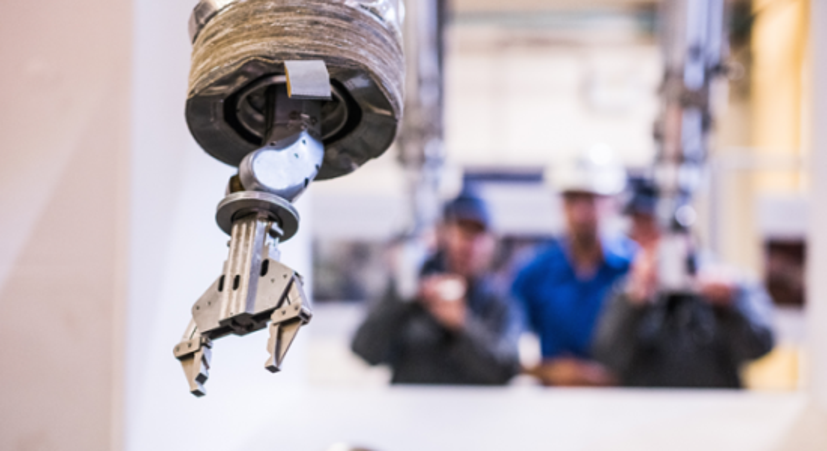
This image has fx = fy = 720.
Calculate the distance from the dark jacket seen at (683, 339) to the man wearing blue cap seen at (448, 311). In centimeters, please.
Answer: The Euclidean distance from the dark jacket seen at (683, 339) to the man wearing blue cap seen at (448, 311) measures 72 centimetres.
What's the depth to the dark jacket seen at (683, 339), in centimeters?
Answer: The camera's distance to the dark jacket seen at (683, 339) comes out to 218 centimetres.
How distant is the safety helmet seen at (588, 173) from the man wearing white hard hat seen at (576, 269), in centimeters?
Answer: Going straight from the man wearing white hard hat seen at (576, 269) to the safety helmet seen at (588, 173) covers 34 centimetres.
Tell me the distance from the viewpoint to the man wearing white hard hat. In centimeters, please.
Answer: The man wearing white hard hat is at a depth of 252 centimetres.
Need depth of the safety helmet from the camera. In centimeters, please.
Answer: Relative to the camera, the safety helmet sits at a depth of 249 centimetres.
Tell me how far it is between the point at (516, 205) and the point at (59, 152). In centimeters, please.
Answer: Going straight from the point at (516, 205) to the point at (59, 152) covers 230 centimetres.
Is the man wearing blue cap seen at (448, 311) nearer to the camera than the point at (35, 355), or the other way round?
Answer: In the depth comparison of the point at (35, 355) and the man wearing blue cap seen at (448, 311), the closer one is the point at (35, 355).
